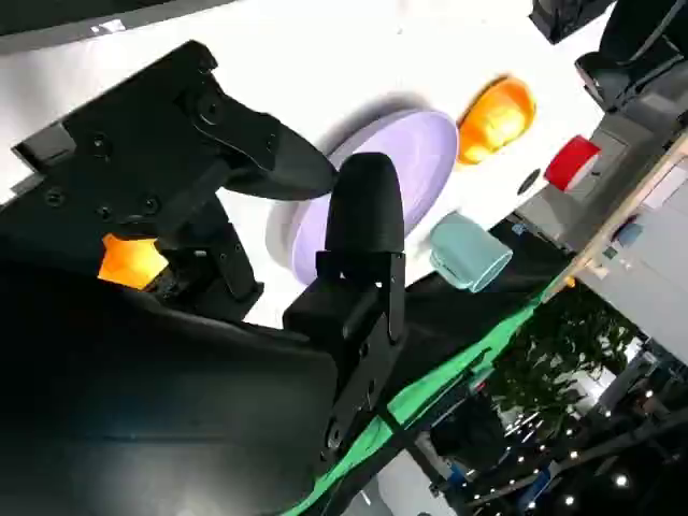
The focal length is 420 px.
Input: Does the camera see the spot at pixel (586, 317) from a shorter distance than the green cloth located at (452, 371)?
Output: No.
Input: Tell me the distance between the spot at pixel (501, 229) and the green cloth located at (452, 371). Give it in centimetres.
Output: 43.4
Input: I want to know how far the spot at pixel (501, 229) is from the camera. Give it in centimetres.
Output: 120.4
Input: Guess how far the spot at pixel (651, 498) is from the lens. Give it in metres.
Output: 3.344
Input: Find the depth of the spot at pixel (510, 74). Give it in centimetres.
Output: 41.7
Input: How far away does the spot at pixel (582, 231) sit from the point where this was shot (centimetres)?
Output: 209.9
